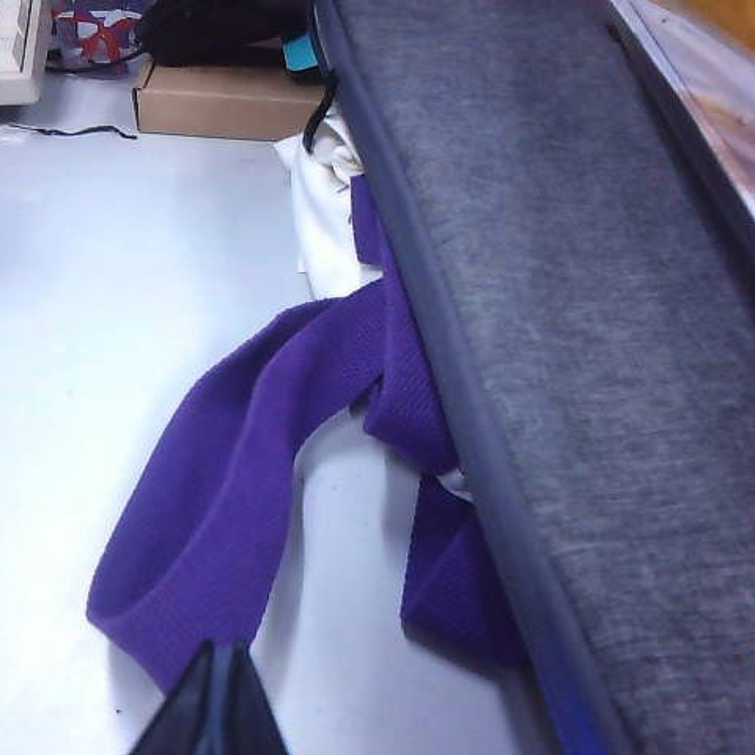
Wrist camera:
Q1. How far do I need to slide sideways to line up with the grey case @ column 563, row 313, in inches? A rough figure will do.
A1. Right: 3 in.

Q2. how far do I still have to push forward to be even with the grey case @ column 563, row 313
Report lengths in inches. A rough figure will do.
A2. 5 in.

